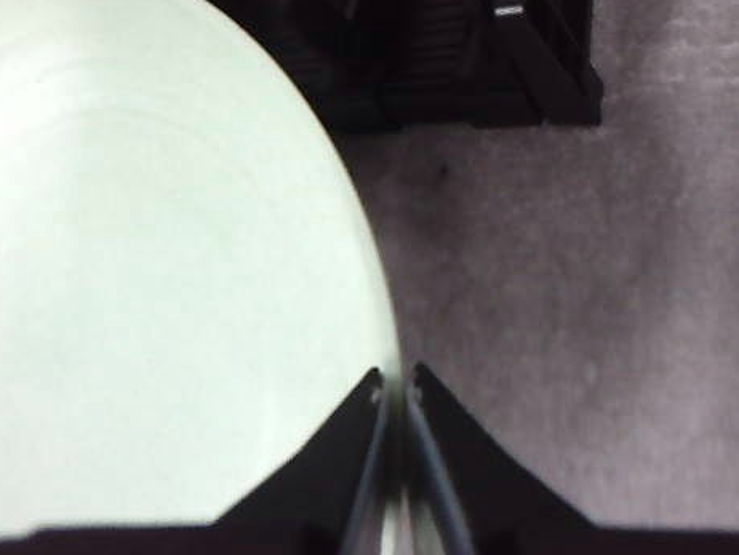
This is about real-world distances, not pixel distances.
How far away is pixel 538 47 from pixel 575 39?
0.149 ft

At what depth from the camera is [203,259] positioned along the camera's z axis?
169 mm

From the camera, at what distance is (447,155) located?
254 mm

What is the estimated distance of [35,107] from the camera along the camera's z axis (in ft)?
0.611

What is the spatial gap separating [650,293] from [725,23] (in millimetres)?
85

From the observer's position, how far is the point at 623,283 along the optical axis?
0.723 ft

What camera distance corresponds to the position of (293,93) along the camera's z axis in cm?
14.4

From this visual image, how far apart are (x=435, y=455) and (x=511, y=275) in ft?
0.488

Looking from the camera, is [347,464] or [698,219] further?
[698,219]

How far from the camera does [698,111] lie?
0.702 ft

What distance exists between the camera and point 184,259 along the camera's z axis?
0.563 ft

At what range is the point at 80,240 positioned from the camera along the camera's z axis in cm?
18.6

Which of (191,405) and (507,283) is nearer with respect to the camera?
(191,405)

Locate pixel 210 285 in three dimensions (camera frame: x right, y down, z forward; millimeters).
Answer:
(-37, 2, 168)

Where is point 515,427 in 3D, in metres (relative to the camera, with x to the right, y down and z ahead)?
(0.047, 0.048, 0.233)

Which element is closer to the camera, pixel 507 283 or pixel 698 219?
pixel 698 219
